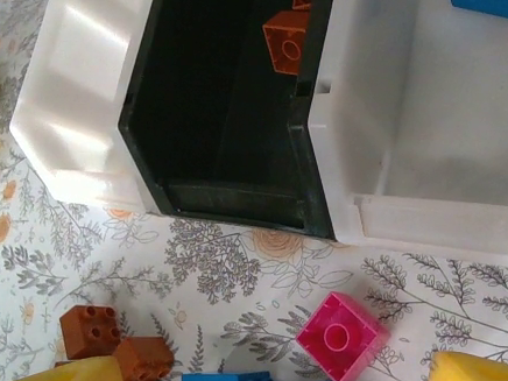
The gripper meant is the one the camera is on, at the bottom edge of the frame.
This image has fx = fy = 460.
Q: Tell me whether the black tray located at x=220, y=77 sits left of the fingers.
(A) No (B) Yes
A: B
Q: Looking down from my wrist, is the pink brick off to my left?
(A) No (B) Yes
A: A
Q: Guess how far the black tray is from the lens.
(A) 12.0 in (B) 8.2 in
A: A
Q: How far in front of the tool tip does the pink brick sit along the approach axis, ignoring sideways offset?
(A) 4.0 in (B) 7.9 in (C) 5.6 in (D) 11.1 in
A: A
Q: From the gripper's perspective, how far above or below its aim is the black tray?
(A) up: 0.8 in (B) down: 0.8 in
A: A
